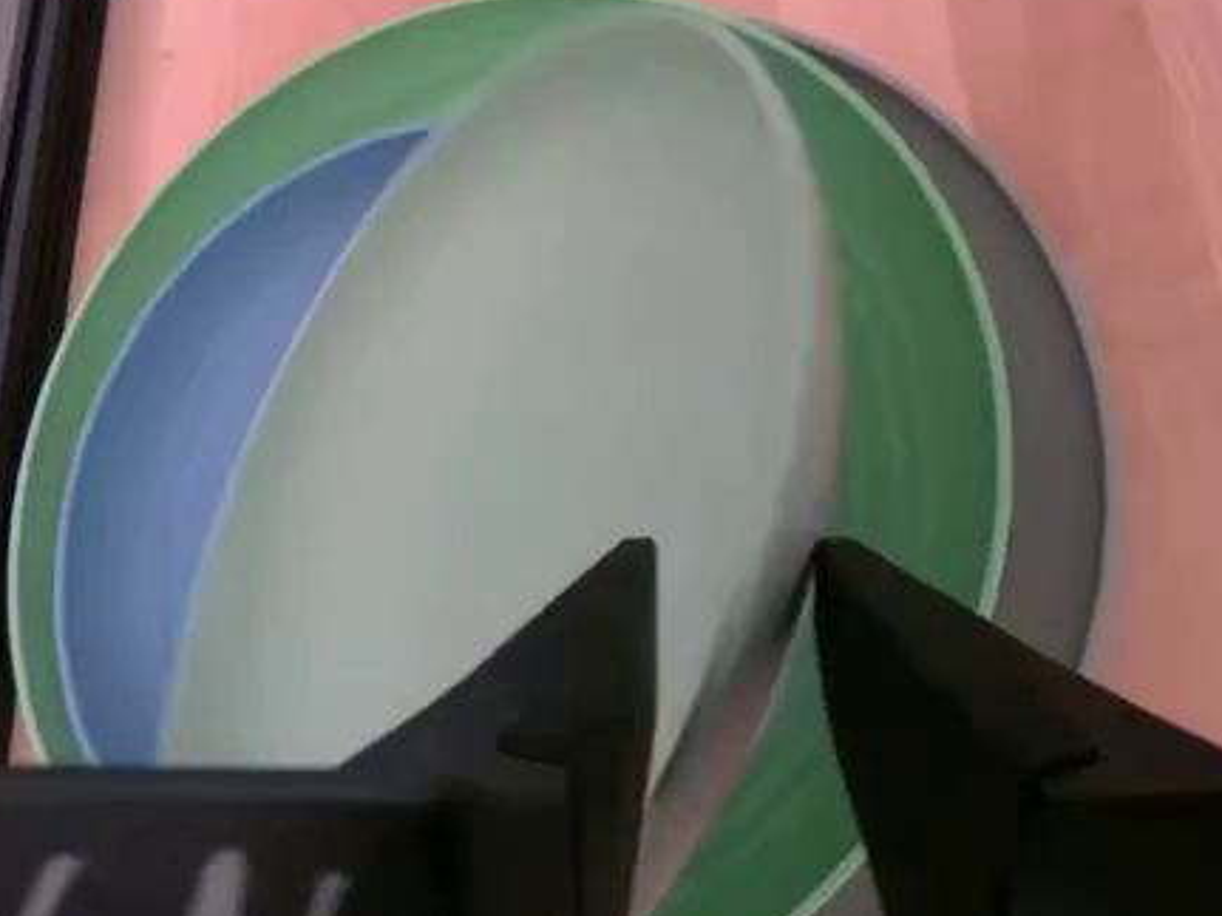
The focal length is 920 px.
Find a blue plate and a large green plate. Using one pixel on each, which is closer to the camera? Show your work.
Blue plate: at (191, 375), depth: about 24.4 cm
Large green plate: at (922, 455), depth: about 18.9 cm
Compare the depths: 18.9 < 24.4
Closer to the camera: large green plate
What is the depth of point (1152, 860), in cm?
4.6
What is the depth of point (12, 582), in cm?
22.4
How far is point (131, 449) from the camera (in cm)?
23.7
